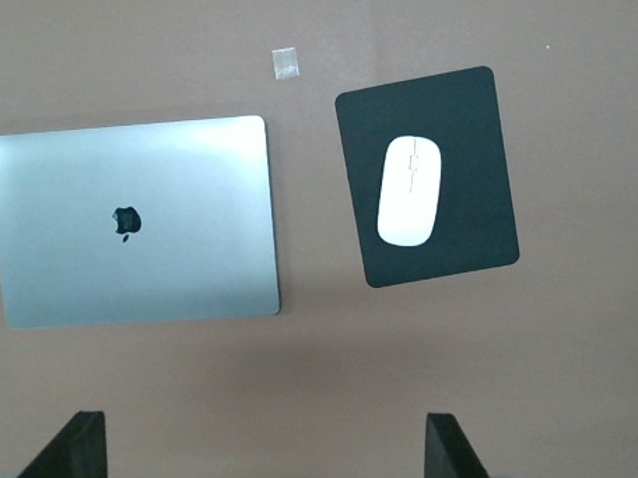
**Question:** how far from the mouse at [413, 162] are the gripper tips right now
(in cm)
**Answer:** 43

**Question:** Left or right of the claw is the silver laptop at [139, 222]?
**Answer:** left

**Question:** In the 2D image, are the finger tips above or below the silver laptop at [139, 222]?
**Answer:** below

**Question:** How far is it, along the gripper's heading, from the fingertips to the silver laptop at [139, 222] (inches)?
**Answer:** 16

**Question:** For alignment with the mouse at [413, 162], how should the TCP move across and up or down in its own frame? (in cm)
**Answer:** 13 to the right / 9 up

